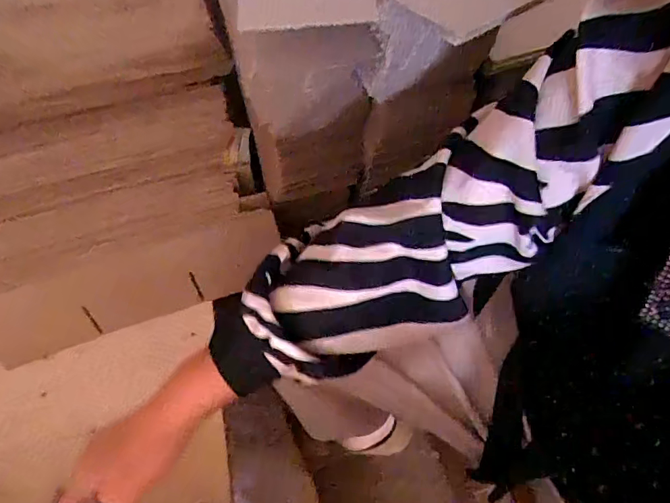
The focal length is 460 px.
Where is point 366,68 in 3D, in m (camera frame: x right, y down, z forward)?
(0.027, -0.162, 0.405)

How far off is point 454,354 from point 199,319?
304 millimetres

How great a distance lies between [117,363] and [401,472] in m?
0.470

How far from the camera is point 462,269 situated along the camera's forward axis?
35.6cm

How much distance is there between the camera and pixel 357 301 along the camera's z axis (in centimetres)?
35.4

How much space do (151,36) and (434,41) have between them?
0.417 m

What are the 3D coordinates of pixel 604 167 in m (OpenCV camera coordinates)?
(0.139, -0.044, 0.245)

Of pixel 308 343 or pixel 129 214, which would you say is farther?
pixel 129 214

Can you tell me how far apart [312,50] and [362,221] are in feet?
0.517

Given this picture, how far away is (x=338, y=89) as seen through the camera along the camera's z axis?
0.441m

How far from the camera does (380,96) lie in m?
0.440

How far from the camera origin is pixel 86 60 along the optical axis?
606 mm

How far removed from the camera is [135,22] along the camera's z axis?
0.589 metres

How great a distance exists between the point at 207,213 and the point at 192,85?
240 millimetres

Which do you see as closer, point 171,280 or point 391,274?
point 391,274

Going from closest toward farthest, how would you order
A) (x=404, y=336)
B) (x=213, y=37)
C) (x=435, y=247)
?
(x=435, y=247) < (x=404, y=336) < (x=213, y=37)

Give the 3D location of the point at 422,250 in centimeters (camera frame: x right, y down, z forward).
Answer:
(6.3, -0.1, 33.9)

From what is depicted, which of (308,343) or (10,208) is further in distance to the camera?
(10,208)

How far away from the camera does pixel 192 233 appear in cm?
53.7

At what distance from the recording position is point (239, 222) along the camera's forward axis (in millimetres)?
539

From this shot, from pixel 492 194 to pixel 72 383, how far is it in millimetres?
504

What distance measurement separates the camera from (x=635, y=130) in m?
0.225

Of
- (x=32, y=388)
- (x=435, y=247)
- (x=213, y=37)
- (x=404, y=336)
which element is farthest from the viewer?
(x=213, y=37)
